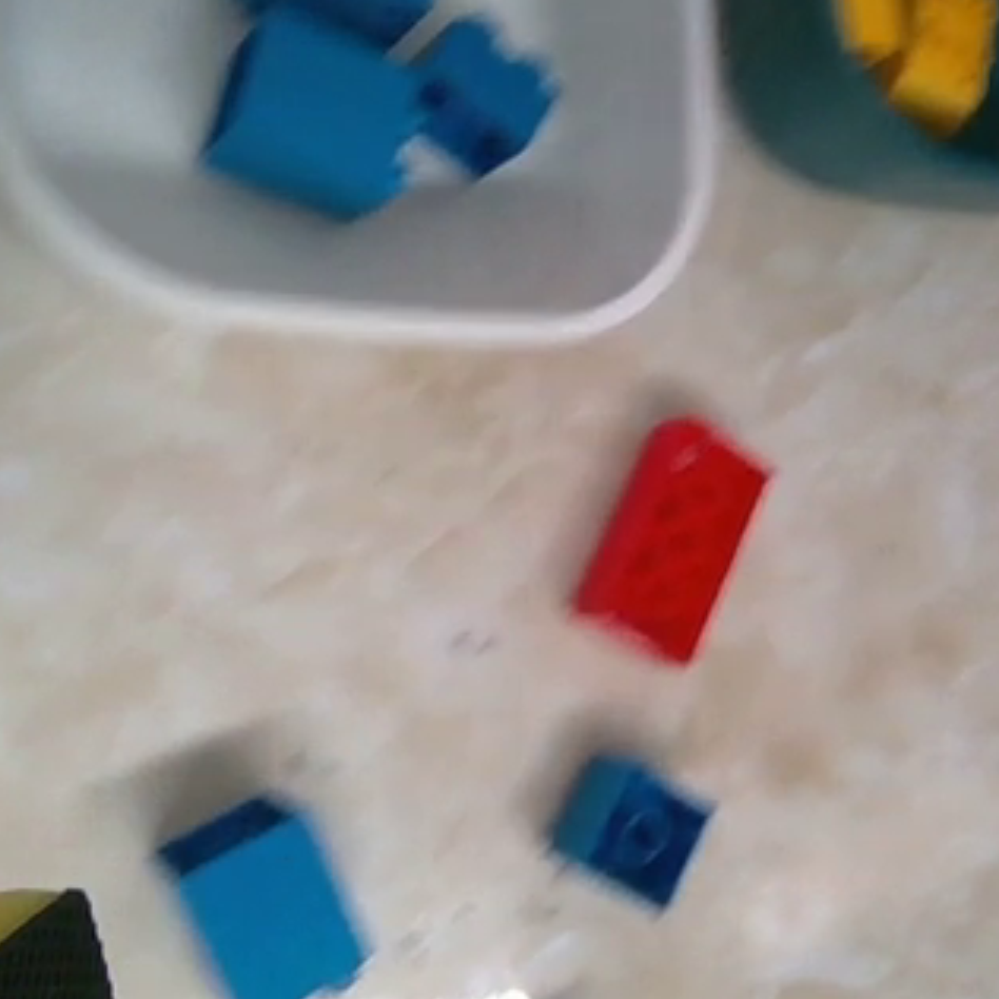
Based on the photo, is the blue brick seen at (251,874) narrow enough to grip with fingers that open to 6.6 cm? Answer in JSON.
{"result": true}
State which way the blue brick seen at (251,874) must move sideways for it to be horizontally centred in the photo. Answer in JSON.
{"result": "right"}
